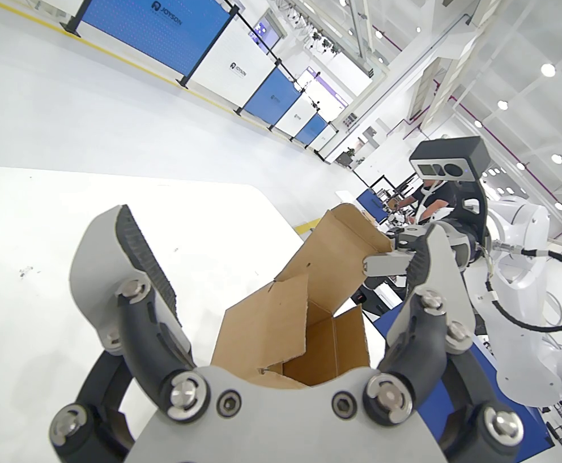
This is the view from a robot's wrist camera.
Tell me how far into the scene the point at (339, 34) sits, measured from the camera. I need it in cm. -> It's about 540.8 cm away.
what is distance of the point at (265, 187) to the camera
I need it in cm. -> About 310.6 cm.
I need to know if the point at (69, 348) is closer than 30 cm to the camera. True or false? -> True
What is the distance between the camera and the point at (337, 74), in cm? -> Roughly 566.1 cm.
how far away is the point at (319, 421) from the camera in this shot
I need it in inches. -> Somewhere near 2.3 in.
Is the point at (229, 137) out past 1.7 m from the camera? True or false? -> True
